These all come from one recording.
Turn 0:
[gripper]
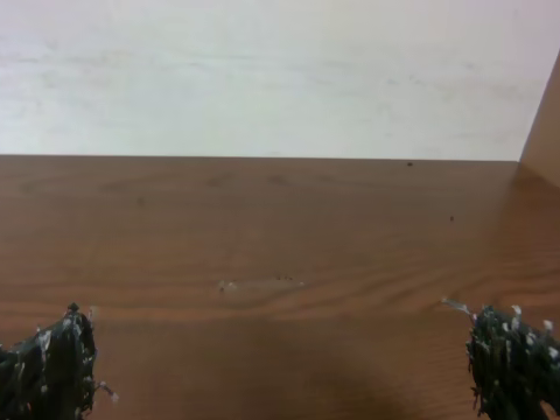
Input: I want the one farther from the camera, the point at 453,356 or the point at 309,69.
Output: point at 309,69
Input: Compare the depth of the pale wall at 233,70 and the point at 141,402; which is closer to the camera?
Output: point at 141,402
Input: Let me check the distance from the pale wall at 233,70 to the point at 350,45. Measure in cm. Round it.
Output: 17
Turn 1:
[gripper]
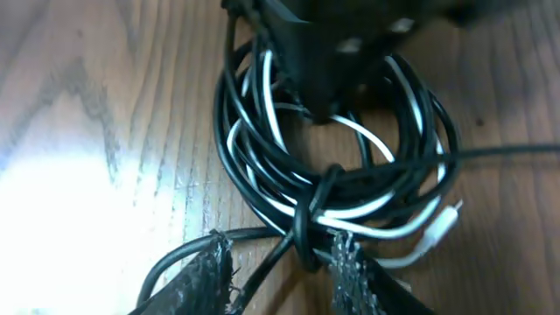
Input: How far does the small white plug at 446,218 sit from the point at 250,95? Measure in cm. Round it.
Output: 11
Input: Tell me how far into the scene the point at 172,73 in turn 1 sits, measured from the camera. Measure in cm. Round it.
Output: 16
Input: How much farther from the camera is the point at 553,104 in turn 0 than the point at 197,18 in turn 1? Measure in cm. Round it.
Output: 44
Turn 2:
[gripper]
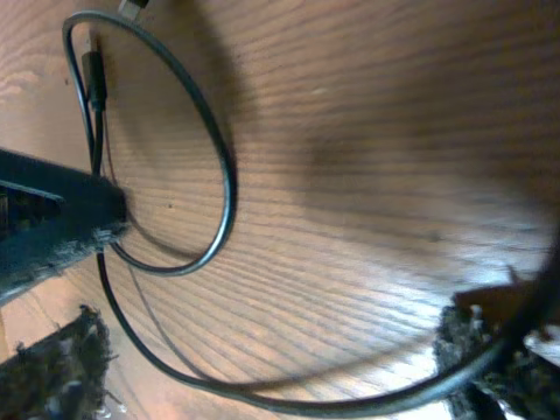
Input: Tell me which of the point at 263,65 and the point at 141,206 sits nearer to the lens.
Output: point at 263,65
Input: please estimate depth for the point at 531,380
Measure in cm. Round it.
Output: 7
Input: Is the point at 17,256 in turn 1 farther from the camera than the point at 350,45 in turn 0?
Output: No.
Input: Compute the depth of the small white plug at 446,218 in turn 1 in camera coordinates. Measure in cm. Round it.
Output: 14
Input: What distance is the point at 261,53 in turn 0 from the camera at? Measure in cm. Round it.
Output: 54
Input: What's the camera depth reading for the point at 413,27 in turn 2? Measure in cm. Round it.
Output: 9
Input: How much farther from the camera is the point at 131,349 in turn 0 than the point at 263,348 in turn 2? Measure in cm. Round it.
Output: 14
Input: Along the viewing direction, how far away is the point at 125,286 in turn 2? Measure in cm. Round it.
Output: 24
